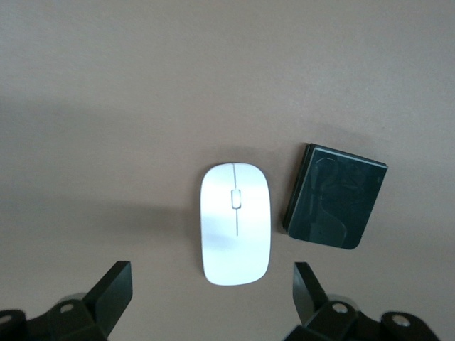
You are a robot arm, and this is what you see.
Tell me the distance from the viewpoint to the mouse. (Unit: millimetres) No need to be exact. 214 millimetres
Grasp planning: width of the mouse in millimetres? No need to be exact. 54 millimetres
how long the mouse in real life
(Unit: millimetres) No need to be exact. 102 millimetres
